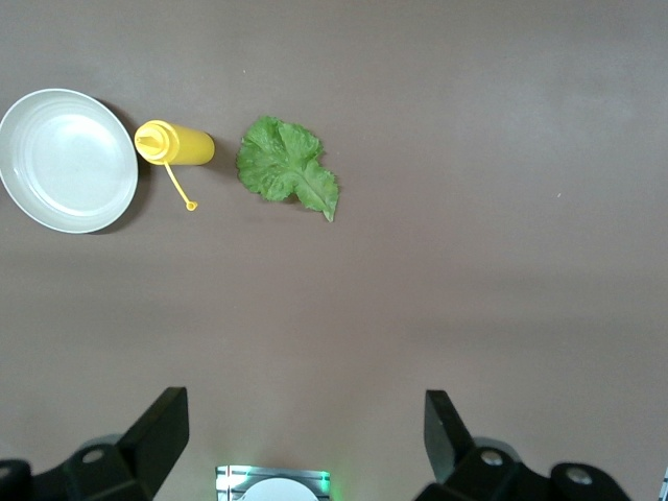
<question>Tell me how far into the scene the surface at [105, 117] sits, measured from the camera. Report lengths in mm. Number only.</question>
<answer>553</answer>
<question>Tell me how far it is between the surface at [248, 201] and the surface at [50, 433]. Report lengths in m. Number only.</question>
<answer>0.536</answer>
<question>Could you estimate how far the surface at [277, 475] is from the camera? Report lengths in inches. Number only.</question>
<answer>27.4</answer>
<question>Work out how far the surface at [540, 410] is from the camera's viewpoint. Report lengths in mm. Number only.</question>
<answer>663</answer>
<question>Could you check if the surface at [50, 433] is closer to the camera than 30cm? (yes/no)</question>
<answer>no</answer>
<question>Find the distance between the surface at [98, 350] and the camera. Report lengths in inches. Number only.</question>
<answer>25.7</answer>
